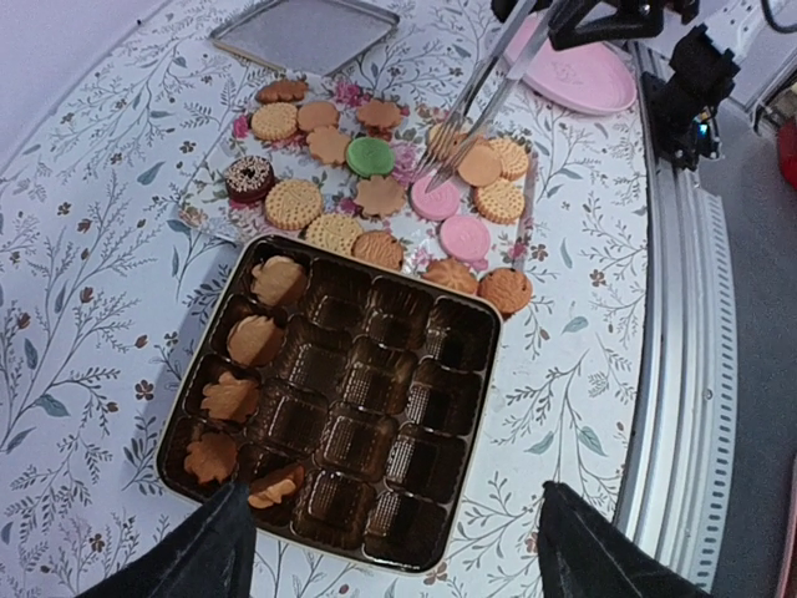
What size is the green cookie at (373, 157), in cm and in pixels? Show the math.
True size ≈ 4.3 cm
Edges: (346, 157), (394, 157)
Apparent size = 394 − 346 = 48 px
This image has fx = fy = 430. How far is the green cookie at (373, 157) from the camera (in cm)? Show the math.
Depth = focal length × true size / apparent size = 430 × 4.3 / 48 = 38.5 cm
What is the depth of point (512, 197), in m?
0.370
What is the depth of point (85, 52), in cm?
40.3
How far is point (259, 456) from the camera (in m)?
0.232
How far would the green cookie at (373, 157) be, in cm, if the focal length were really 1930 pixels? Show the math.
Depth = focal length × true size / apparent size = 1930 × 4.3 / 48 = 172.9 cm
